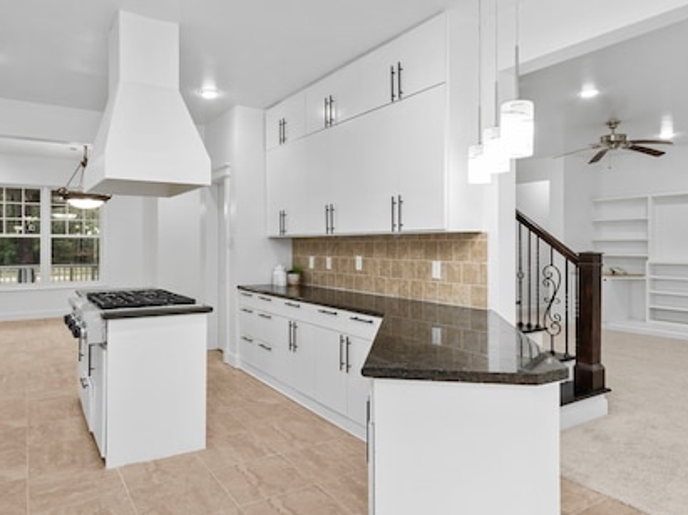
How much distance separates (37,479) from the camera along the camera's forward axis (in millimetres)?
2724

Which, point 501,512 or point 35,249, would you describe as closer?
point 501,512

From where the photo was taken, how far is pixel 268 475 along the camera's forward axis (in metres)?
2.81

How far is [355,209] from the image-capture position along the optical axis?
3.90 metres

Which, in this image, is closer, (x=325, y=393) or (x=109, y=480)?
(x=109, y=480)

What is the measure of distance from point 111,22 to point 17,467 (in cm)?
284

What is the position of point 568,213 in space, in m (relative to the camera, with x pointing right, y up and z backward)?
(3.56, 0.71, -8.15)

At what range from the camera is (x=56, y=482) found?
106 inches

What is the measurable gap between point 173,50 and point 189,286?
3.75m

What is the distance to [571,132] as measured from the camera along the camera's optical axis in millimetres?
6466

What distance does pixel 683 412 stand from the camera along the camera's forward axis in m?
3.97

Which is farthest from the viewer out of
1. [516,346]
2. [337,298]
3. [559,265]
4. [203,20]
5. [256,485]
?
[559,265]

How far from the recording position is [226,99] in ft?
16.2

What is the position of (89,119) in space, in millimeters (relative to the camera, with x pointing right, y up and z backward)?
(-2755, 1495, -5310)

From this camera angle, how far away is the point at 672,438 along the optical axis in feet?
11.2

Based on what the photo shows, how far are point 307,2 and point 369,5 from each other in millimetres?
378

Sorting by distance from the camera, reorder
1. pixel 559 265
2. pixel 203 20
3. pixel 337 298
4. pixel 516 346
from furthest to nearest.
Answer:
pixel 559 265, pixel 337 298, pixel 203 20, pixel 516 346

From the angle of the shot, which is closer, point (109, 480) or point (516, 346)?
point (516, 346)

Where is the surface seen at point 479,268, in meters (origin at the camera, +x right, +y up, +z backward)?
(0.87, -0.07, -3.30)

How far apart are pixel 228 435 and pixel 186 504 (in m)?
0.90

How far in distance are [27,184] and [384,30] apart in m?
7.50

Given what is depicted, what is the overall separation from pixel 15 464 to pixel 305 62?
3403 mm

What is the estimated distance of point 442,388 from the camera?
161cm
